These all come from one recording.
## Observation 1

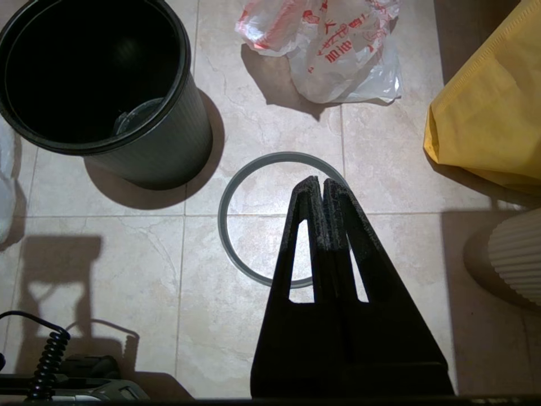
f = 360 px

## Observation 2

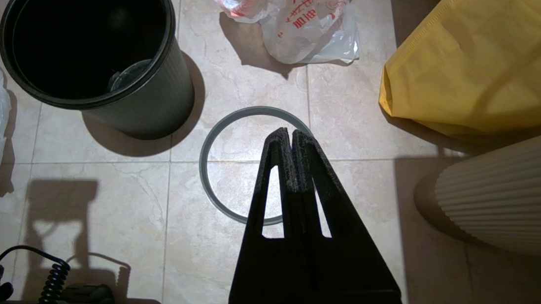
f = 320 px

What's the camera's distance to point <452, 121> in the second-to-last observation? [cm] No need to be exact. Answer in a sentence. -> The camera is separated from point <452, 121> in the second-to-last observation by 60 cm.
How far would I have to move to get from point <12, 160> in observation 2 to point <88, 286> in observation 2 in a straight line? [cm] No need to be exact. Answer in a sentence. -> The real-world distance between point <12, 160> in observation 2 and point <88, 286> in observation 2 is approximately 34 cm.
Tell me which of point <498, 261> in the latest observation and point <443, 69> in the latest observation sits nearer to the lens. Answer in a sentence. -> Of point <498, 261> in the latest observation and point <443, 69> in the latest observation, the shallower in depth is point <443, 69> in the latest observation.
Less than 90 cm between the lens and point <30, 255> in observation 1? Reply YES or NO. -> YES
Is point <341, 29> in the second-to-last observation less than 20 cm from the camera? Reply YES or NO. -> NO
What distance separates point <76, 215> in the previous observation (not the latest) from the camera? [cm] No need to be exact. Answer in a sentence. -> Measured from the camera, point <76, 215> in the previous observation (not the latest) is 72 cm away.
